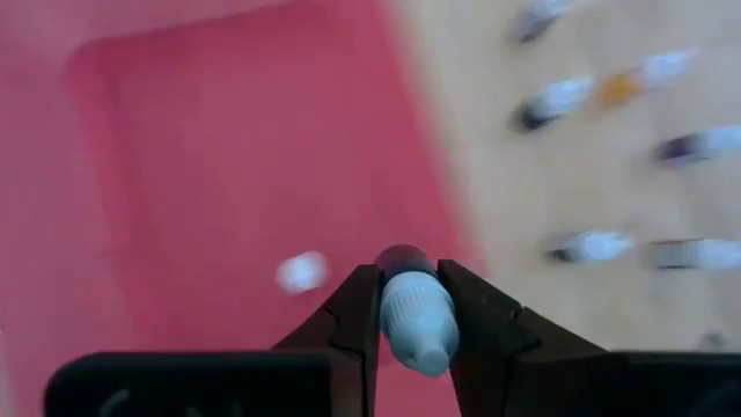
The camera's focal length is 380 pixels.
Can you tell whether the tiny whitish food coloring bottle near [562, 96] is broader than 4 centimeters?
Nope
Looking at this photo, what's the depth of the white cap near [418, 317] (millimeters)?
Looks like 78 millimeters.
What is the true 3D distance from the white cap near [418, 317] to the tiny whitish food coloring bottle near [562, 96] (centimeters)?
About 18.8 centimeters.
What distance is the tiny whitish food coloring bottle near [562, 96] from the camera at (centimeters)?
That's 21.2 centimeters.
